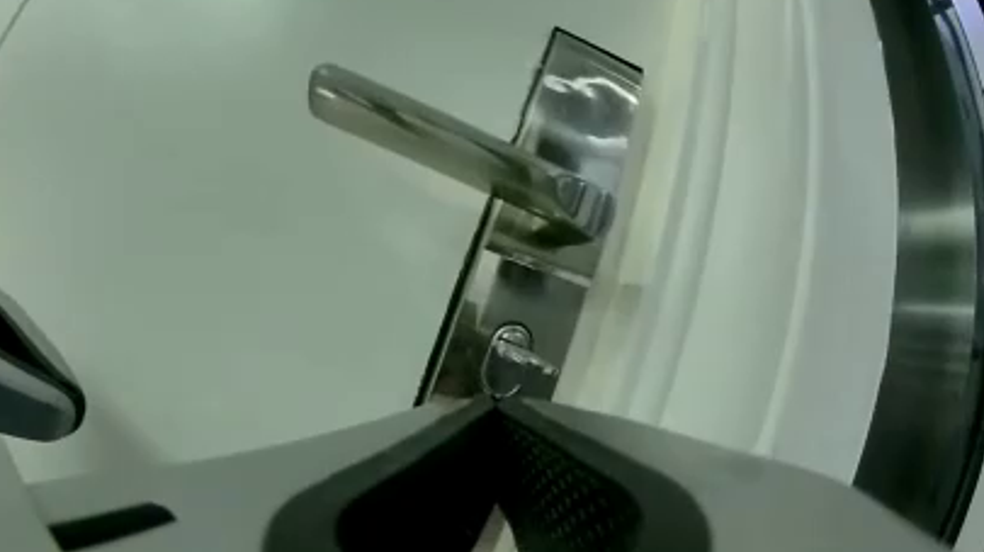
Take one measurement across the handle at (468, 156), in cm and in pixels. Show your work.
Physical size ≈ 13.0 cm
Endpoints: (309, 80), (609, 224)
Apparent size = √((609 - 309)² + (224 - 80)²) = 333 px
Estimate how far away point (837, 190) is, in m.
0.224
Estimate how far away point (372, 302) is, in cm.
18.7
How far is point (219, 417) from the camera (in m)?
0.161
